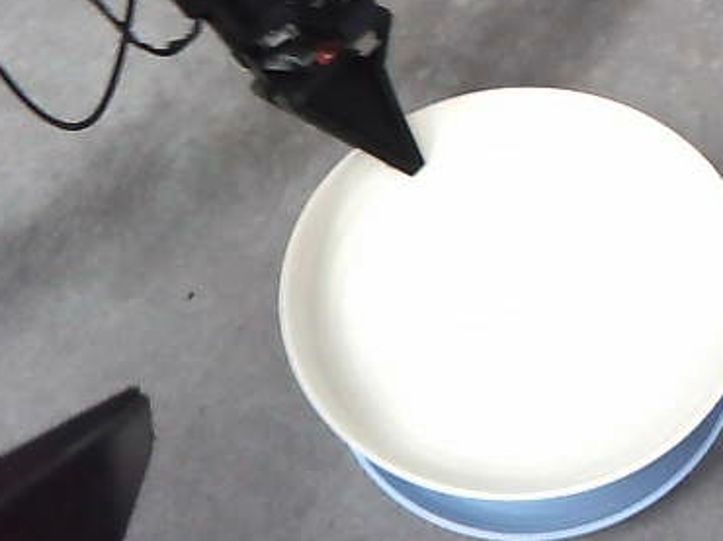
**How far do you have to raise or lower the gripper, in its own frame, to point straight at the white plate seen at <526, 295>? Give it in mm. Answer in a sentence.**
It's 109 mm down in the gripper's frame.

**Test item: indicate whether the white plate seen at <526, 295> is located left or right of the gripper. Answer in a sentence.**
It's right for the white plate seen at <526, 295>.

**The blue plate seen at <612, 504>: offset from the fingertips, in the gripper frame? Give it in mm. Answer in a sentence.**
You'd move 56 mm right, 170 mm down and 183 mm forward.

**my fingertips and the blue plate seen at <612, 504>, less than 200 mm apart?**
No

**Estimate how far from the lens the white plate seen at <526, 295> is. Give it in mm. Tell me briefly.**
Roughly 393 mm from the viewpoint.

